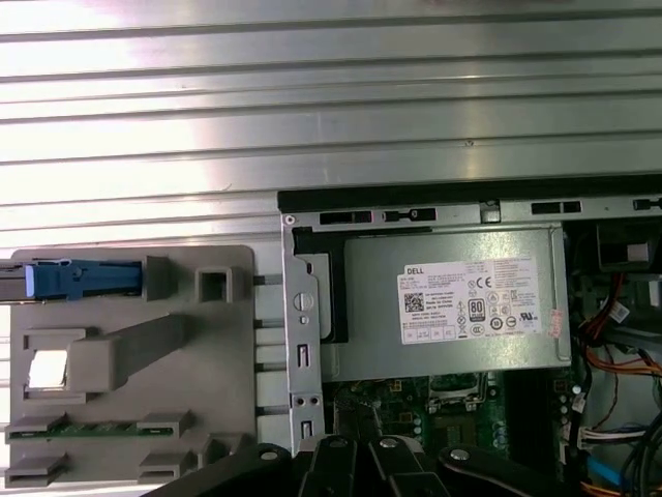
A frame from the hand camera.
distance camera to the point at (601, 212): 21.4cm.
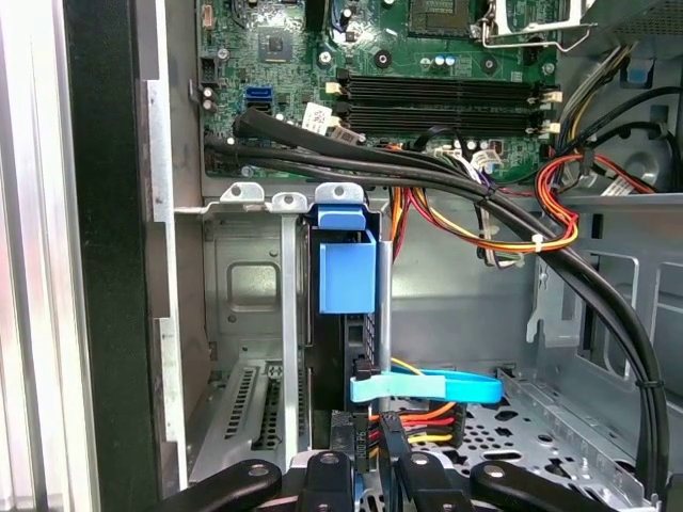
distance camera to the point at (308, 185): 29.4cm.
